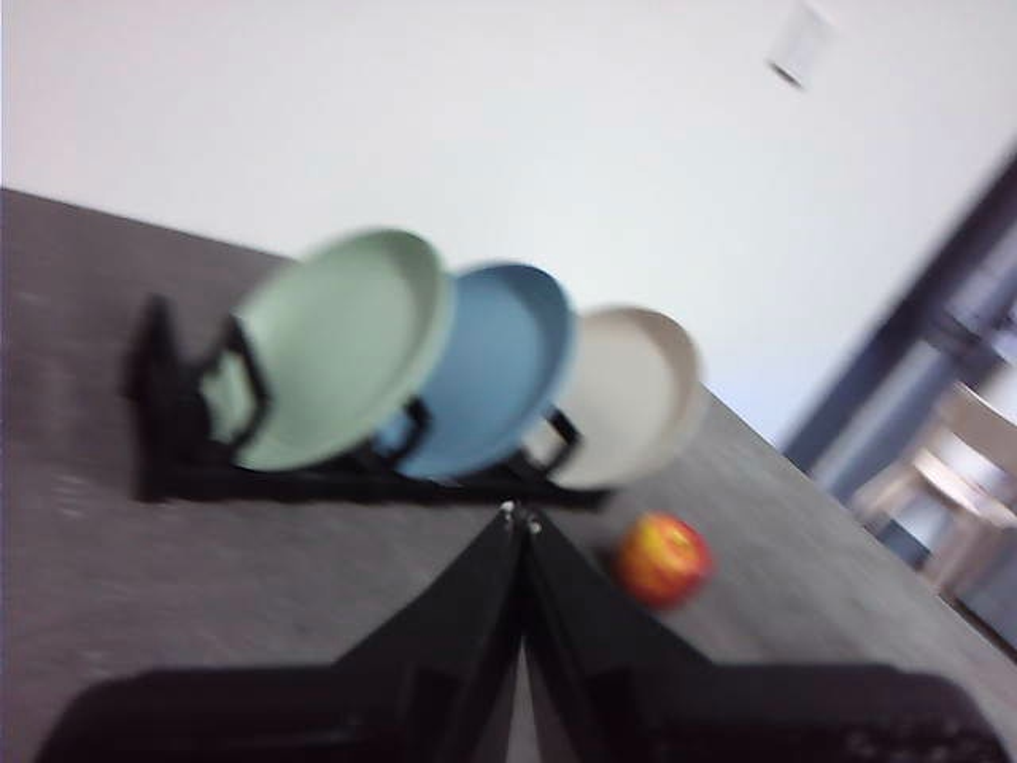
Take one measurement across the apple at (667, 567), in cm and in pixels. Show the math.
True size ≈ 6.7 cm
Opposite edges: (629, 529), (692, 592)
Size in pixels = √((692 - 629)² + (592 - 529)²) = 89 px
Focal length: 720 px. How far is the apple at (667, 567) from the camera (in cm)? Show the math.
Distance = focal length · true size / size in pixels = 720 · 6.7 / 89 = 54.2 cm
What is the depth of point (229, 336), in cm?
51.7
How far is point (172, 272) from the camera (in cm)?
69.5
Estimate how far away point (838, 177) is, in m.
1.226
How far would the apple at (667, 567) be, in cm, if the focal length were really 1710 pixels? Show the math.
Distance = focal length · true size / size in pixels = 1710 · 6.7 / 89 = 128.7 cm
